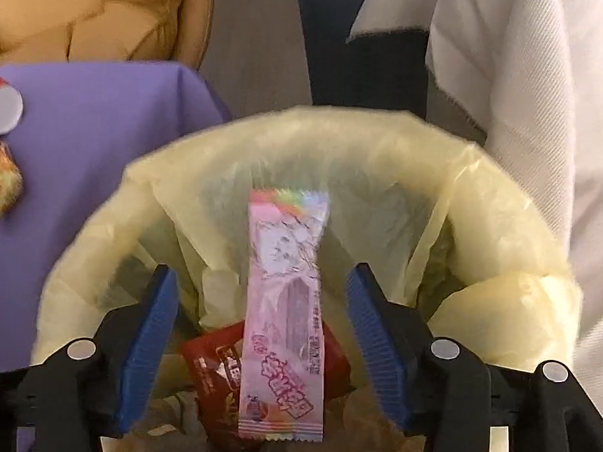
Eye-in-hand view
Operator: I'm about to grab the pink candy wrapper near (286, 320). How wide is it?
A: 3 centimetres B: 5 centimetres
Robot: A
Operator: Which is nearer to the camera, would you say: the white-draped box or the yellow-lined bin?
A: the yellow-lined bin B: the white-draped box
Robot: A
